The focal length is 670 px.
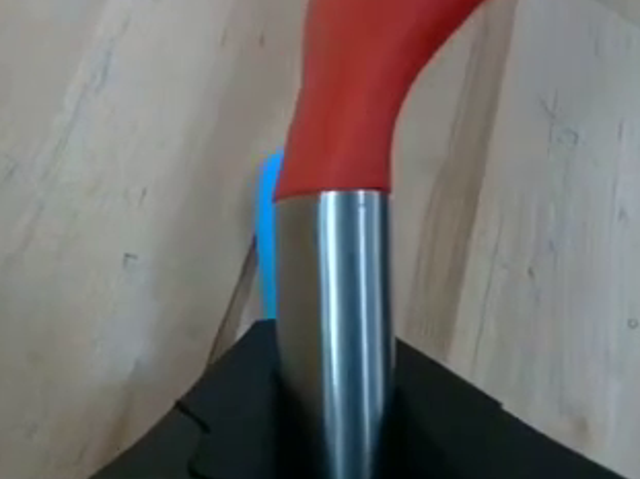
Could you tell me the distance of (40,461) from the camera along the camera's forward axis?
127 millimetres

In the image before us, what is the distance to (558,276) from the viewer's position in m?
0.176

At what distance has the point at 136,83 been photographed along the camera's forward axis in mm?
151

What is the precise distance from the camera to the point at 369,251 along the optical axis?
3.20 inches

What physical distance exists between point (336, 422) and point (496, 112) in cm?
12.5

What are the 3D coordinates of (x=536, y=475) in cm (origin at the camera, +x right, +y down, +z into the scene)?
(1.9, 2.1, 6.2)

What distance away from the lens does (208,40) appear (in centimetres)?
16.0

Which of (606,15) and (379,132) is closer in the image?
(379,132)

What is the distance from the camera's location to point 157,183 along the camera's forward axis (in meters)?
0.148

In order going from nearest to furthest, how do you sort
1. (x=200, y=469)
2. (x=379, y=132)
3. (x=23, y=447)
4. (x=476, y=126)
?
(x=200, y=469)
(x=379, y=132)
(x=23, y=447)
(x=476, y=126)

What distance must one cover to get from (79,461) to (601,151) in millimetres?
157

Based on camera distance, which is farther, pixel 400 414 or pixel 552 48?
pixel 552 48

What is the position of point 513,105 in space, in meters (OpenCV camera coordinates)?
(0.051, -0.036, 0.184)

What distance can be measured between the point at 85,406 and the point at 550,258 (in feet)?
0.391

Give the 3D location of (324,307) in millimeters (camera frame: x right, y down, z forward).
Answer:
(0, 8, 80)

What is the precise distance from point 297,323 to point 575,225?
0.124m

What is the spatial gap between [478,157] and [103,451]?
0.114 m

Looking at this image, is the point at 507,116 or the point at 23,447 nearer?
the point at 23,447

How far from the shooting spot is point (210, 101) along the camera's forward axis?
0.512 feet

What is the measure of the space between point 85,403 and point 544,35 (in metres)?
0.157

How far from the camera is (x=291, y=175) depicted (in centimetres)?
8.3

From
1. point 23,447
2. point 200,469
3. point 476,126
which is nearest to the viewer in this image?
point 200,469

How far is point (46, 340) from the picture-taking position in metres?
0.133
